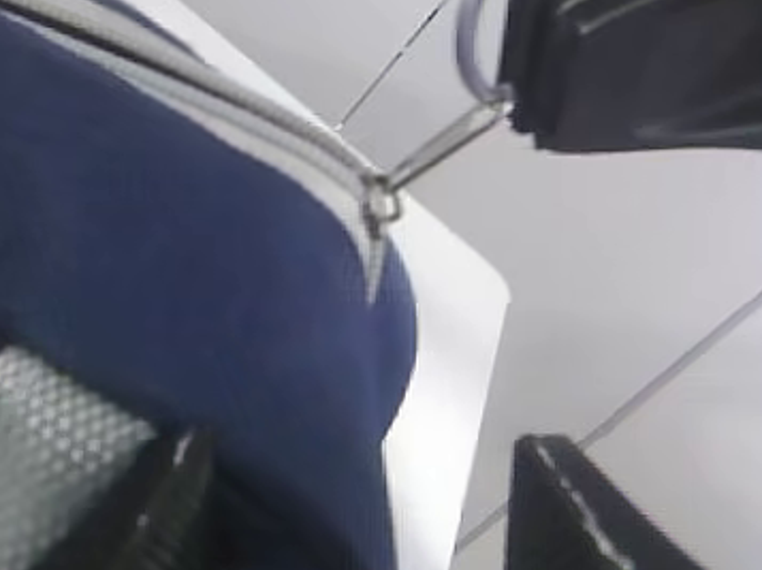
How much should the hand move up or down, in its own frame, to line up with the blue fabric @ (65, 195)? up by 3.2 cm
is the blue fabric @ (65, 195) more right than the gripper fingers no
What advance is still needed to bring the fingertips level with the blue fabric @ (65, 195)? 1.8 cm
